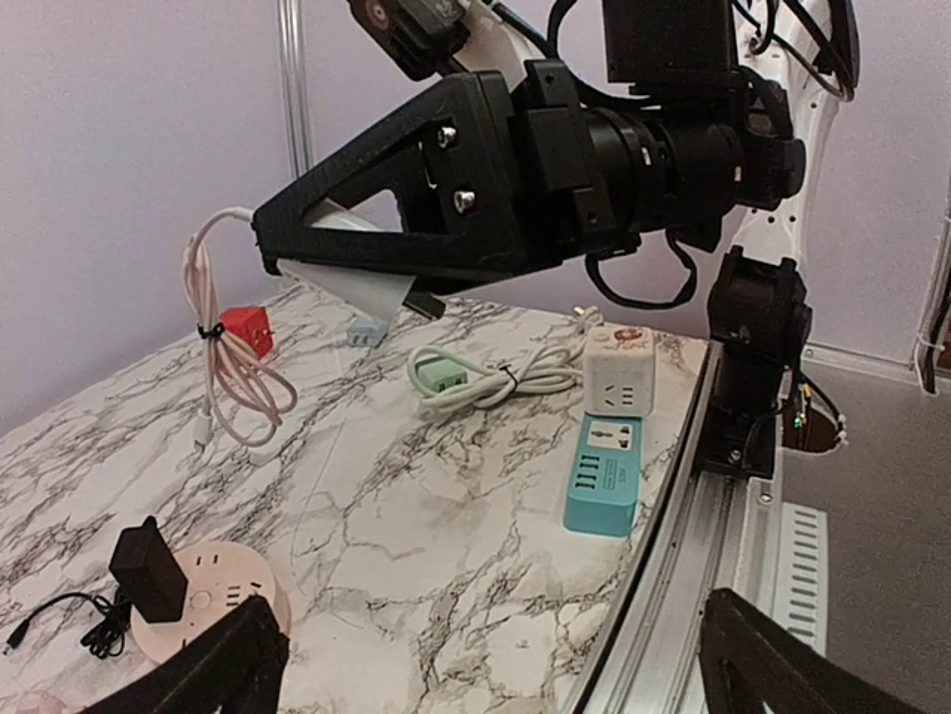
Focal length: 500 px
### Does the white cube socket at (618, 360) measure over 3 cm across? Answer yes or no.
Yes.

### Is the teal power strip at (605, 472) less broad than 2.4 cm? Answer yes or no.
No.

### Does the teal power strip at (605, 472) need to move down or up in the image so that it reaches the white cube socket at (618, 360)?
up

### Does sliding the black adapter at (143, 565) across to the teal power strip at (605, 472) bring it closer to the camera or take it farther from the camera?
farther

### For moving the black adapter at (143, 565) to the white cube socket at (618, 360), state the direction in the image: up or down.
up

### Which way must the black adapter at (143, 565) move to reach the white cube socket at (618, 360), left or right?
right

